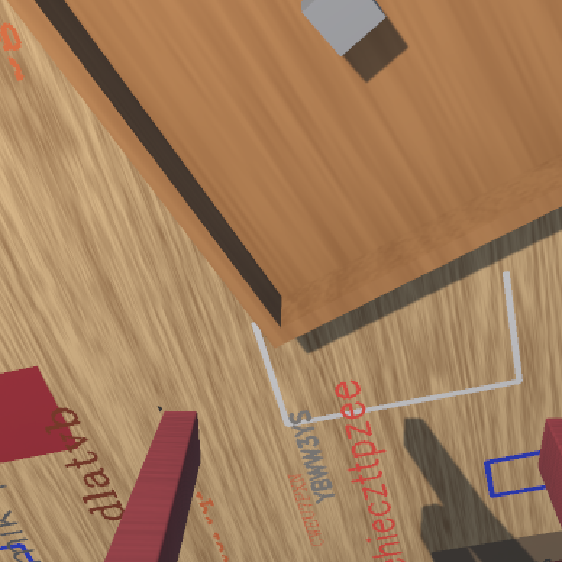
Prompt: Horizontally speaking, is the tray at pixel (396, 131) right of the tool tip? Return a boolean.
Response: True

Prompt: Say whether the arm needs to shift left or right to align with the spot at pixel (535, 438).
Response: Right.

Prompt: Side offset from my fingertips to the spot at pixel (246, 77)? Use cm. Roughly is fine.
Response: 3 centimeters left.

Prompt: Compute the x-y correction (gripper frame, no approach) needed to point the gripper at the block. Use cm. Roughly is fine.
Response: 0 centimeters left, then 7 centimeters up.

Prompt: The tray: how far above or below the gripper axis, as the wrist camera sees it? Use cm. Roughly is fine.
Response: 3 centimeters up.

